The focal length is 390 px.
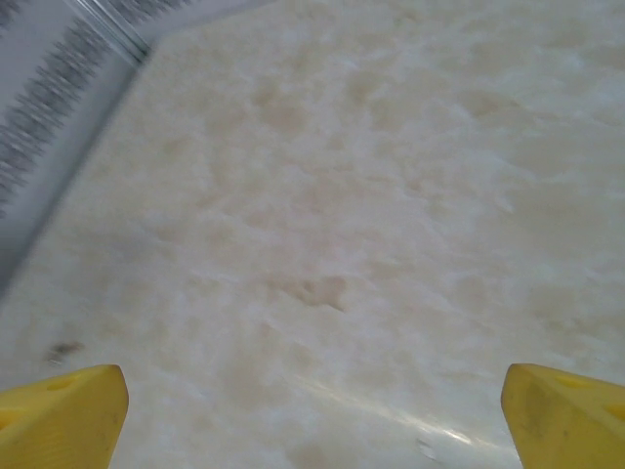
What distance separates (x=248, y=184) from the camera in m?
0.40

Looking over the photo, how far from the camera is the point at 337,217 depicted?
327mm

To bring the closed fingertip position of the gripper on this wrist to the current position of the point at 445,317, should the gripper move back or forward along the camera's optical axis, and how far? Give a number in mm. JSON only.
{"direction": "forward", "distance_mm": 155}

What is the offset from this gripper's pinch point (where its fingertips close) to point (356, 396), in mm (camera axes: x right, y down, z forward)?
(28, 68, 159)

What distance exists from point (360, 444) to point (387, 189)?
0.19 m

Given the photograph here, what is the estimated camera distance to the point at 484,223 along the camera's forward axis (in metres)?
0.26

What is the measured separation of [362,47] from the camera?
416 mm

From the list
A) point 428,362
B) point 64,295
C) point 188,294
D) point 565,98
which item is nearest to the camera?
point 428,362

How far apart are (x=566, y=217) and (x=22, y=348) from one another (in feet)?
1.92

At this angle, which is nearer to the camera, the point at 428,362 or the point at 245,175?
the point at 428,362

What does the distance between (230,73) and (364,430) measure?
1.553 feet

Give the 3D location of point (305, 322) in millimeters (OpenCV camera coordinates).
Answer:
(-6, 65, 296)

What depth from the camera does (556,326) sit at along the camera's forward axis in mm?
217

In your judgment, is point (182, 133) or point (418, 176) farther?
point (182, 133)

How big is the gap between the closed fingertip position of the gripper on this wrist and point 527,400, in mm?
48

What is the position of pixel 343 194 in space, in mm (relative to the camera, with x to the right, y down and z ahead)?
(27, -38, 335)

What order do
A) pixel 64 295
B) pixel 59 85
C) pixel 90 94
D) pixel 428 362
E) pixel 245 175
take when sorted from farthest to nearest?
1. pixel 90 94
2. pixel 59 85
3. pixel 64 295
4. pixel 245 175
5. pixel 428 362

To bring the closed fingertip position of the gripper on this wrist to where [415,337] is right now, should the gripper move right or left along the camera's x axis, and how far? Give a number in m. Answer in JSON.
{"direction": "right", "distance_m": 0.067}

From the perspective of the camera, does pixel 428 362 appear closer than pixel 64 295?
Yes

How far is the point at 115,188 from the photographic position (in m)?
0.54

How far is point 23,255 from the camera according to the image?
25.13 inches

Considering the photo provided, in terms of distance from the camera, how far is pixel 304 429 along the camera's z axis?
0.848 feet

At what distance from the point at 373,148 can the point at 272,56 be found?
0.795 ft

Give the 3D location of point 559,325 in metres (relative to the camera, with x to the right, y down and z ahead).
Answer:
(0.140, 0.050, 0.216)

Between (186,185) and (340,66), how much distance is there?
0.22 metres

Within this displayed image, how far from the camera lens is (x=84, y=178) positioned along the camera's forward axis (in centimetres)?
60.2

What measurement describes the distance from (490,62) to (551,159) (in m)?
0.12
